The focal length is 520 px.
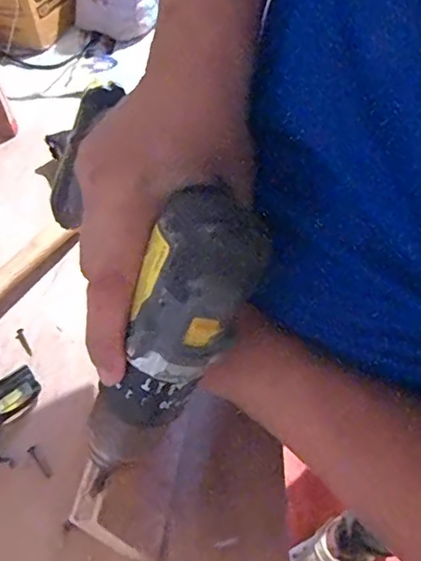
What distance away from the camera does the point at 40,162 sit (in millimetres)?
679

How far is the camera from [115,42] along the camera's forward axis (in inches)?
33.25

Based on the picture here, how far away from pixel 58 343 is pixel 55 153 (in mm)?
284

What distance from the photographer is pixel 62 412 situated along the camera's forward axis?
0.46 m

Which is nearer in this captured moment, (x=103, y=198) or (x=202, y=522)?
(x=103, y=198)

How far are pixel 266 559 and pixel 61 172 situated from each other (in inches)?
12.42

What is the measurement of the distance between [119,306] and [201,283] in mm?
47

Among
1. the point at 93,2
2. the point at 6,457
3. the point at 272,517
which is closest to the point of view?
the point at 272,517

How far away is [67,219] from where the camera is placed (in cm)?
39.5

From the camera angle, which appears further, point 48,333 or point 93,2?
point 93,2

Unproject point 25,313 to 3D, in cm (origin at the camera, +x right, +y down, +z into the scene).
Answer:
(-18.2, 3.0, 52.6)

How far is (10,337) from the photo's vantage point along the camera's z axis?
0.51 meters

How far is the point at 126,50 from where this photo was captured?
842mm

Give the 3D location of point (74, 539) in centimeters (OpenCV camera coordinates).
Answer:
(-9.8, 18.5, 40.0)

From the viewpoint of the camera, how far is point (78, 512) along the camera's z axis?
321mm

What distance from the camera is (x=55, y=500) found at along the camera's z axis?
0.41 meters

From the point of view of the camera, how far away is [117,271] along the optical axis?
25.6 centimetres

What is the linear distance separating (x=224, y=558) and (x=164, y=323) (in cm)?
23.2

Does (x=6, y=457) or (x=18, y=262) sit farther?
(x=18, y=262)

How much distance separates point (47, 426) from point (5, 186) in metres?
0.34

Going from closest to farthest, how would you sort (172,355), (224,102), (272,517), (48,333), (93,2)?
1. (172,355)
2. (224,102)
3. (272,517)
4. (48,333)
5. (93,2)

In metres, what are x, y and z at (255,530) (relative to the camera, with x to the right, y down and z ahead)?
(0.033, 0.179, 0.393)

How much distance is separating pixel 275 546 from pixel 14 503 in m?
0.20
